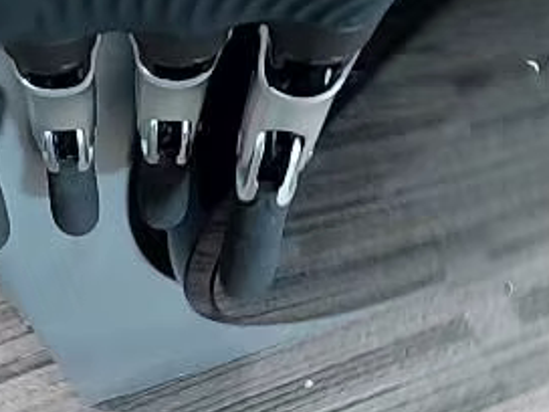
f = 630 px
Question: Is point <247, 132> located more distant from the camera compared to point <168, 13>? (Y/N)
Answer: Y.

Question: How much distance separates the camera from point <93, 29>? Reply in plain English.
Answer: Roughly 80 millimeters from the viewpoint.

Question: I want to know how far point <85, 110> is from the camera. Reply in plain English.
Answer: 129 millimeters, roughly.

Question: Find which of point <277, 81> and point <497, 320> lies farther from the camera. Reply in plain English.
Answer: Point <497, 320> is the farther one.

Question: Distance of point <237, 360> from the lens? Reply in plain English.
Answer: 570 millimeters.

